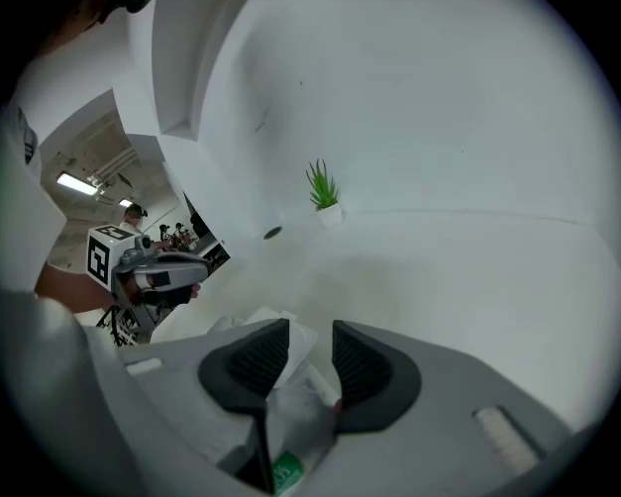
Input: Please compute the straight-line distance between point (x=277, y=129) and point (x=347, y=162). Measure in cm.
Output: ~19.3 cm
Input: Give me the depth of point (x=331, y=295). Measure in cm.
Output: ~17.9 cm
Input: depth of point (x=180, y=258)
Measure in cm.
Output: ~18.1 cm
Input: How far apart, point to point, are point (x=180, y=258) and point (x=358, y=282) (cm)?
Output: ~25.2 cm
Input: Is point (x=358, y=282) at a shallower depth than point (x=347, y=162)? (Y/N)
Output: Y
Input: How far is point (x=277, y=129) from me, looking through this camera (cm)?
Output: ~29.3 cm
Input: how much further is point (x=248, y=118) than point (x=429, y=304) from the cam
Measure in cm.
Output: ~20.3 cm
